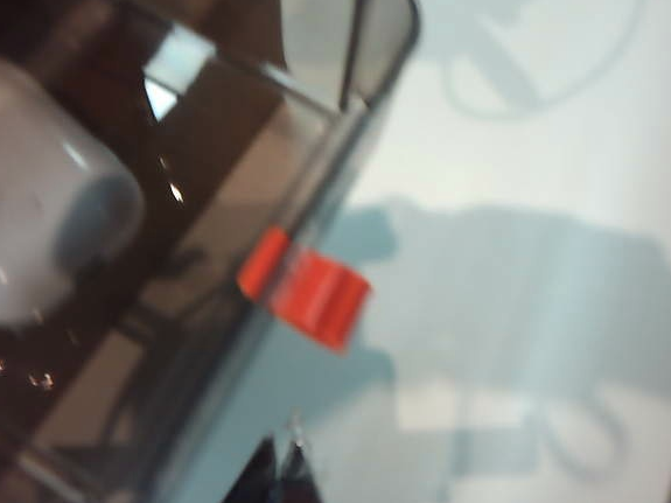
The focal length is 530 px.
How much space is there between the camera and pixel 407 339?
0.227m

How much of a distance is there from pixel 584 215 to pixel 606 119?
6.0cm

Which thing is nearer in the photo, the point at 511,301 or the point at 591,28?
the point at 511,301

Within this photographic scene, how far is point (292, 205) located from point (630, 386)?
16.7 cm

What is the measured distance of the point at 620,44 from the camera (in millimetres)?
298

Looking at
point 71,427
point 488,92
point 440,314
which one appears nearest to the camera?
point 71,427

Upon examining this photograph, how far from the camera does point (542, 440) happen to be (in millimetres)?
217

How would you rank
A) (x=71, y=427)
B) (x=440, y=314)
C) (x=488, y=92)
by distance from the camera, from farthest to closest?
(x=488, y=92), (x=440, y=314), (x=71, y=427)

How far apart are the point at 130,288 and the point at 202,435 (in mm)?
67

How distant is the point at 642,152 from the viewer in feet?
0.894

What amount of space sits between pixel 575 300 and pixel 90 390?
0.209m

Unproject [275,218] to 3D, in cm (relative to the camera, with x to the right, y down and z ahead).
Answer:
(-2.7, -1.5, 24.3)

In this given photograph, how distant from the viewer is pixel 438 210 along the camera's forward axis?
25.1 cm

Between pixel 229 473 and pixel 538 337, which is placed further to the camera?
pixel 538 337

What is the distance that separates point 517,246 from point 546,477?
0.324ft

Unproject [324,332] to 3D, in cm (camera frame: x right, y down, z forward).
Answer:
(-0.2, 1.6, 10.3)

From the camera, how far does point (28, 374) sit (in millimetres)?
205

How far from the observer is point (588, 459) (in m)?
0.216

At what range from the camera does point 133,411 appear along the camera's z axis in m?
0.207

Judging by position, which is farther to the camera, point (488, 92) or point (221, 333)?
point (488, 92)

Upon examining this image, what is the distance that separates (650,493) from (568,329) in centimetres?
7.0

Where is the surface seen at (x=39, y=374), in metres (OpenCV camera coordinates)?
(-0.115, 0.047, 0.206)

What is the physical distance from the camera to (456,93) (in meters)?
0.276
